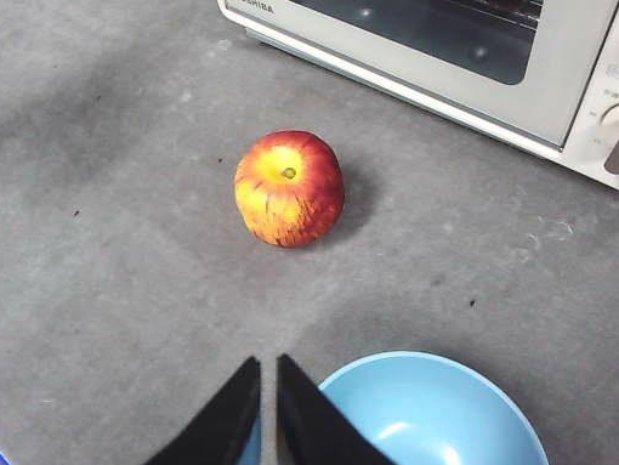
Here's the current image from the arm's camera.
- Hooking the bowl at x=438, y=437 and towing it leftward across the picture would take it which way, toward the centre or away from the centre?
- toward the centre
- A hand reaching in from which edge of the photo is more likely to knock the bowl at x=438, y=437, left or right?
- right
